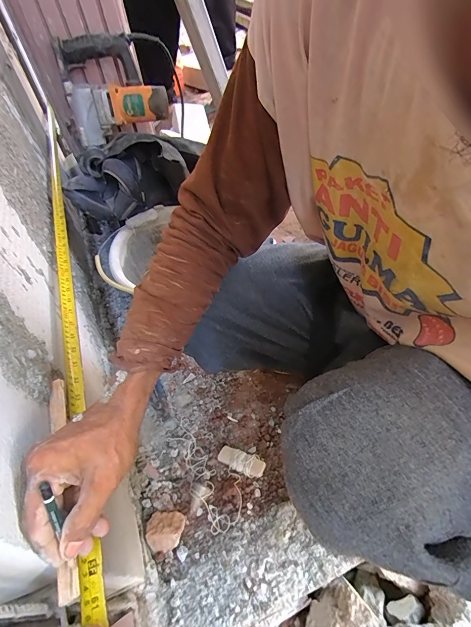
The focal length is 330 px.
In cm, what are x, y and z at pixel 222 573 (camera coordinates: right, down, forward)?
(-2.0, 38.1, 48.5)

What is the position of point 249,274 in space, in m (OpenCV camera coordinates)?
(0.018, -0.051, 0.439)

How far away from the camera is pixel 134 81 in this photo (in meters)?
0.810

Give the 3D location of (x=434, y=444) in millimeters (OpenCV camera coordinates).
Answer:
(103, 68, 172)

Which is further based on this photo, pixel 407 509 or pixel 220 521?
pixel 220 521

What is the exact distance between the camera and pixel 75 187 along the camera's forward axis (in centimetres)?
77.1

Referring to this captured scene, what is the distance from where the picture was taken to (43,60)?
2.445 ft

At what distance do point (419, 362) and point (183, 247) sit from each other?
0.243 meters

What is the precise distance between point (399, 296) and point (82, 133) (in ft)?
2.839

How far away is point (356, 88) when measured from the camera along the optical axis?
0.722ft

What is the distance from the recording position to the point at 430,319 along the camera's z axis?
276 mm

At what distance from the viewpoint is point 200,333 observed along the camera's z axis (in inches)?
16.93

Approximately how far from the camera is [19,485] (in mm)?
270

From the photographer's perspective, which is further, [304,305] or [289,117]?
[304,305]

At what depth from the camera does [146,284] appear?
0.354 metres

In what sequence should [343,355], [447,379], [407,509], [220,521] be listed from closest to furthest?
[407,509]
[447,379]
[343,355]
[220,521]

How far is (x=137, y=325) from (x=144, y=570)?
1.332ft

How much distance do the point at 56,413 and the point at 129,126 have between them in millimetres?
782

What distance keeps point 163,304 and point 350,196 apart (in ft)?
0.660

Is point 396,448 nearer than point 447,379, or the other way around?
point 396,448

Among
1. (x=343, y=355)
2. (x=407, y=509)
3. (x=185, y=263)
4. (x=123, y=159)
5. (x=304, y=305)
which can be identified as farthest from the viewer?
(x=123, y=159)

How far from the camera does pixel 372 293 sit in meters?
0.308

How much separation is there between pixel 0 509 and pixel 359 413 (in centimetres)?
25.6
